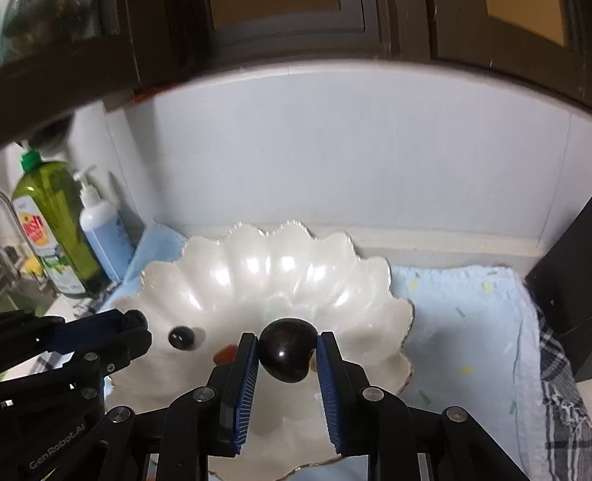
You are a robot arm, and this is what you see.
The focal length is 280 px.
Taking depth into account, the glossy dark plum at (x=286, y=356) and the spot at (x=254, y=65) are 32.9 centimetres apart.
The glossy dark plum at (x=286, y=356) has a depth from the camera of 11.2 centimetres.
Along the camera's viewing axis, the spot at (x=373, y=438) is 5.8 centimetres out.
